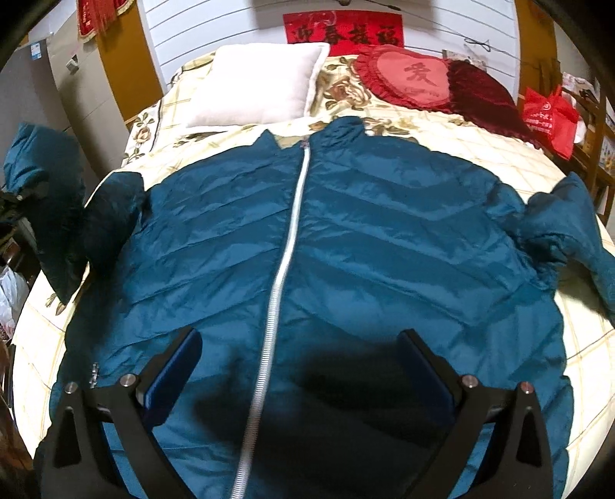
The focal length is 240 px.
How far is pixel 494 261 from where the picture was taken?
0.158 metres

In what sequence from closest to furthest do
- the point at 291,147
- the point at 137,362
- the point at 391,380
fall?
1. the point at 391,380
2. the point at 137,362
3. the point at 291,147

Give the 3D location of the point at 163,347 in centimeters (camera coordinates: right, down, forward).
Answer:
(-10.7, 6.9, 15.9)

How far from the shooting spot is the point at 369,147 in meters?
0.291

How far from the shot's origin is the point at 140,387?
0.199ft

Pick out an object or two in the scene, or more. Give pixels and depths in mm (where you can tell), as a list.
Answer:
- white pillow (258, 85): 523 mm
- silver zipper (285, 269): 201 mm
- dark red cushion (481, 96)
- red bag (550, 115)
- lifted sleeve (50, 192)
- bed (500, 154)

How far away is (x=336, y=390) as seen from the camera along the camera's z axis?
0.420 ft

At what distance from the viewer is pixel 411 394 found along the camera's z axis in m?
0.115

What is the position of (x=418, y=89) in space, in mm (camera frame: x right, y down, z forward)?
(449, -641, 610)

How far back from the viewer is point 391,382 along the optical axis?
4.83 inches

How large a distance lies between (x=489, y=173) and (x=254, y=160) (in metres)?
0.345

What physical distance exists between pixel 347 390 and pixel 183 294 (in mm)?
157

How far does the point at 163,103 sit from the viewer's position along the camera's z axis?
62.1 cm

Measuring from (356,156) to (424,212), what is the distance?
12.4cm

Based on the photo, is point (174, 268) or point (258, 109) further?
point (258, 109)

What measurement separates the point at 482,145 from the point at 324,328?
1.829 feet

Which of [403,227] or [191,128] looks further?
[191,128]

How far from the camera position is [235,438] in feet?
0.383
